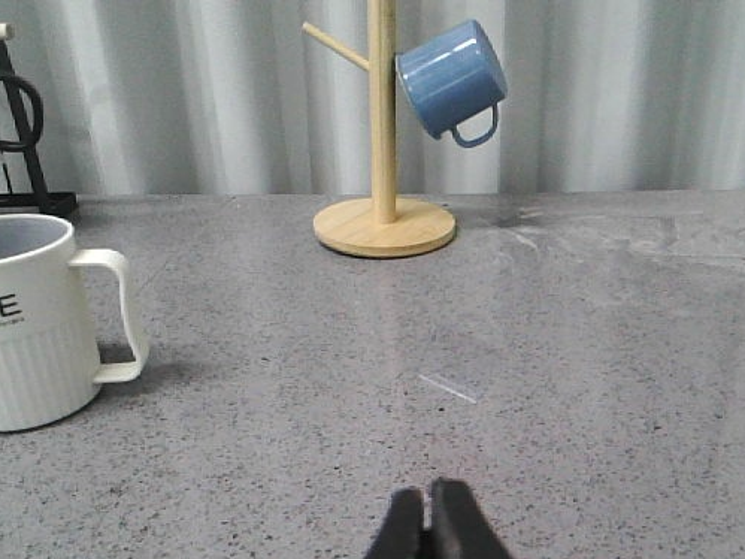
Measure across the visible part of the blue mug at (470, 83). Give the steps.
Physical span: about 7.7 cm
Edge pixels: (415, 111), (501, 69)
Span in the image = sqrt((501 - 415)^2 + (111 - 69)^2) = 96 px
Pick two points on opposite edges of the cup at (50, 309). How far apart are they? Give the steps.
Physical span: about 11.2 cm
Edge pixels: (50, 217), (50, 422)
Span in the image = 422 - 217 = 205 px
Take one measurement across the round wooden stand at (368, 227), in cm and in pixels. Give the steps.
Physical span: about 12.3 cm
Edge pixels: (314, 227), (454, 227)
Span in the image = 454 - 314 = 140 px
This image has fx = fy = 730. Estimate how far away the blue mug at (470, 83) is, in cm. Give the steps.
Depth = focal length * physical span / span in the image = 730 * 7.7 / 96 = 58.6 cm
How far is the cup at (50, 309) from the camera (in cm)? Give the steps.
Depth = focal length * physical span / span in the image = 730 * 11.2 / 205 = 39.9 cm
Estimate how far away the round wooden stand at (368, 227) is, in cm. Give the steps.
Depth = focal length * physical span / span in the image = 730 * 12.3 / 140 = 64.1 cm
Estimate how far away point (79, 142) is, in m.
0.779
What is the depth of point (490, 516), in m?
0.329
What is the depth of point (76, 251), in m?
0.394
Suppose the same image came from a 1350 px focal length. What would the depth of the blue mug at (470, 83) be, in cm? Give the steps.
Depth = focal length * physical span / span in the image = 1350 * 7.7 / 96 = 108.3 cm
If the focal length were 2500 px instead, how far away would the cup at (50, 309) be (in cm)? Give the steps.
Depth = focal length * physical span / span in the image = 2500 * 11.2 / 205 = 136.6 cm
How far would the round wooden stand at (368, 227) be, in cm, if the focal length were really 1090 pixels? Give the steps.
Depth = focal length * physical span / span in the image = 1090 * 12.3 / 140 = 95.8 cm
